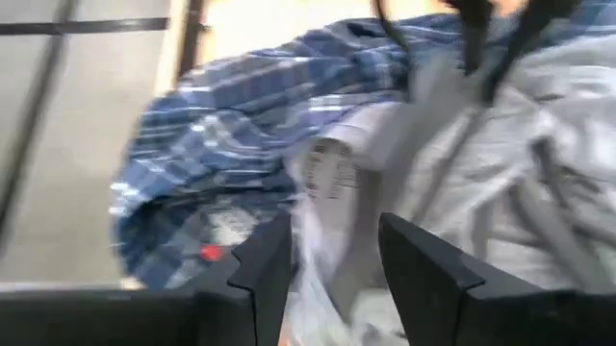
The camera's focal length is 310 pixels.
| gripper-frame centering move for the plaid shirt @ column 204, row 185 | Left: 10.7 centimetres, down: 5.0 centimetres. |
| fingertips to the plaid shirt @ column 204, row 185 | 20.3 centimetres. |
